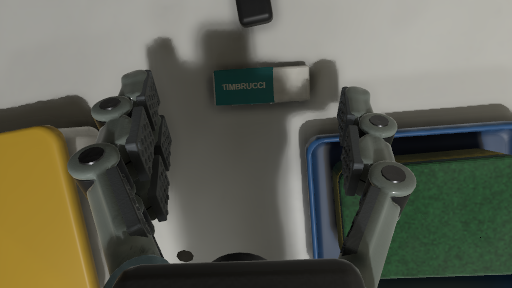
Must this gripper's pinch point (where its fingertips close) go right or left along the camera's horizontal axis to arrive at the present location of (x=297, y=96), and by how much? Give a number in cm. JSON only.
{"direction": "right", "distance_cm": 2.9}

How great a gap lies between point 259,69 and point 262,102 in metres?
0.021

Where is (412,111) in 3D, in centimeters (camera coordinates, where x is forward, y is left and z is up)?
(18.3, -10.0, 2.1)

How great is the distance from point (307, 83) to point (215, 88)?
0.193 feet

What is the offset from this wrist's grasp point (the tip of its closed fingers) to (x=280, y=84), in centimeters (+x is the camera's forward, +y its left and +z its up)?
(3.5, -1.8, 2.0)

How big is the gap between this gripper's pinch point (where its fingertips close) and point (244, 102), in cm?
4.0

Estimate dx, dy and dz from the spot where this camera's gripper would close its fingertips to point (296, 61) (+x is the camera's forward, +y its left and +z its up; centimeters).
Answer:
(4.3, -2.9, 3.7)

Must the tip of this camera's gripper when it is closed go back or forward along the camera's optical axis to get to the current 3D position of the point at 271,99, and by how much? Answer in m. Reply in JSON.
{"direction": "forward", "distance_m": 0.036}

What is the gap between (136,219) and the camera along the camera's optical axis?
7.1 centimetres

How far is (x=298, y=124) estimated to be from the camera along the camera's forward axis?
19.2 centimetres

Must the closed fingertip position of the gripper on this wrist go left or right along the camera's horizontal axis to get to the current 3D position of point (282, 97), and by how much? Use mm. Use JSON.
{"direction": "right", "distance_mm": 19}

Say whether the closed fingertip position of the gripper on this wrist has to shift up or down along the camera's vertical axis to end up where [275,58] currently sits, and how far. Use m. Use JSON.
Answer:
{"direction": "up", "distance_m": 0.040}

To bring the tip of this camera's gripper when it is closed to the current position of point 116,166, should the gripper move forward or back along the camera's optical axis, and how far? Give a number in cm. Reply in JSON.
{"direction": "back", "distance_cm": 5.9}

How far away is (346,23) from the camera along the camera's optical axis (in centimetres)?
18.1

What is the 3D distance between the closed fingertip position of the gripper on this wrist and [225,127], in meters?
0.057

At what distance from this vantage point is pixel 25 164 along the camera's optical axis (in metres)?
0.166

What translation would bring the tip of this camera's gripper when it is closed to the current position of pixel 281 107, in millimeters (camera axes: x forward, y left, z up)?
(48, -20, 7)

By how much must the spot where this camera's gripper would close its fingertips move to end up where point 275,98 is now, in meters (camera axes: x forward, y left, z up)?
(0.036, -0.015, 0.012)

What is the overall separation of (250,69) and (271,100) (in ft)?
0.078

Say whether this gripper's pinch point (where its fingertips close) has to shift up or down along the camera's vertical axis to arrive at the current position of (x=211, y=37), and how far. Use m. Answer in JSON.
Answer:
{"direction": "up", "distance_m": 0.055}
